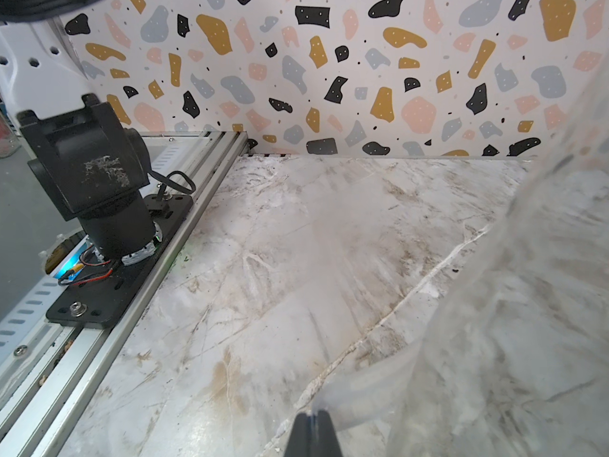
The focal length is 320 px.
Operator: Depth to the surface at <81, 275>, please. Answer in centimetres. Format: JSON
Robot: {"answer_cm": 33.7}
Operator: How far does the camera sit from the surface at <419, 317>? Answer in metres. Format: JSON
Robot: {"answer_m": 0.283}
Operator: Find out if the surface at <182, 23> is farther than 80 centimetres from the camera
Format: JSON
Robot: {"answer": false}
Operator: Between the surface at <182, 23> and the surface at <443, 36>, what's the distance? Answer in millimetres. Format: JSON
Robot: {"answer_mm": 405}
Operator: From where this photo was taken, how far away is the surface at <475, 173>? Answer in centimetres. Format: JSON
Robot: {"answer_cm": 45.5}
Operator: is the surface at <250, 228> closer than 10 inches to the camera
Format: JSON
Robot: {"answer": false}
